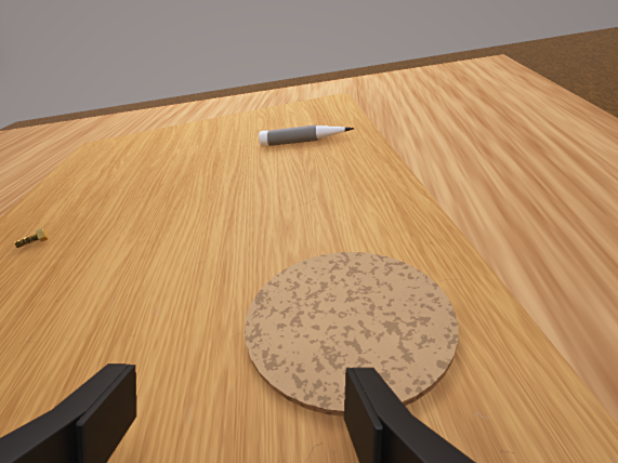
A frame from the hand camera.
How far is the point at (207, 129) from the end of the gripper fingers?
A) 43.4 cm
B) 85.3 cm
A
I need to know which of the marker and the coaster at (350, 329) is closer to the gripper fingertips.
A) the coaster
B) the marker
A
fingertips to the bolt, full move in tool frame pls
A) right by 19.4 cm, down by 3.9 cm, forward by 18.9 cm
B) right by 19.4 cm, up by 3.9 cm, forward by 18.9 cm
C) left by 19.4 cm, up by 3.9 cm, forward by 18.9 cm
D) left by 19.4 cm, down by 3.9 cm, forward by 18.9 cm
C
